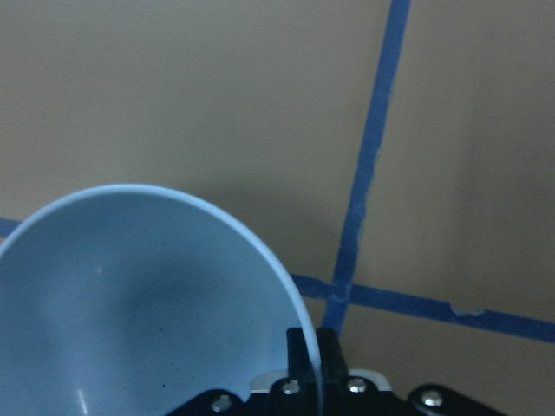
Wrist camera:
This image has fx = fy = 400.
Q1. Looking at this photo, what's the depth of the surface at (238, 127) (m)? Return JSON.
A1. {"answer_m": 0.200}

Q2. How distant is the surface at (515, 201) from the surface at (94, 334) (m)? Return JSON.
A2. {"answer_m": 0.209}

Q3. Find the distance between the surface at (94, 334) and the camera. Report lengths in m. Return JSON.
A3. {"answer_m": 0.182}

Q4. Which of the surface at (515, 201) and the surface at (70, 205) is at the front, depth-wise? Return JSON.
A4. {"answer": "surface at (70, 205)"}

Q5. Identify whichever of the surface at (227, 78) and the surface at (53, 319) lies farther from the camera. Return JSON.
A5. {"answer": "surface at (227, 78)"}

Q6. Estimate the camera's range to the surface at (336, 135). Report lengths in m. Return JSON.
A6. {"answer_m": 0.199}

